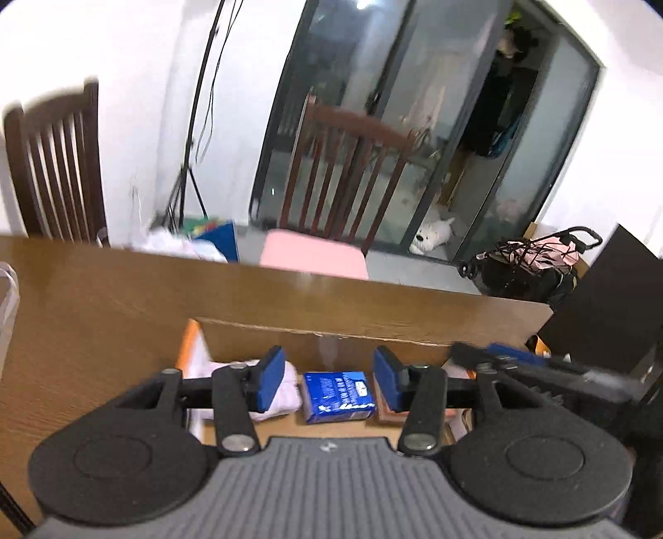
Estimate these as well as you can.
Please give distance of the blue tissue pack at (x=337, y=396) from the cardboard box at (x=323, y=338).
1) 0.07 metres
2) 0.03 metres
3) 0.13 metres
1

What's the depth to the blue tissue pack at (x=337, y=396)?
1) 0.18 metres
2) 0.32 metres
2

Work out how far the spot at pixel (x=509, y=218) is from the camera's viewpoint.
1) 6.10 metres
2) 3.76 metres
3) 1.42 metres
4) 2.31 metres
4

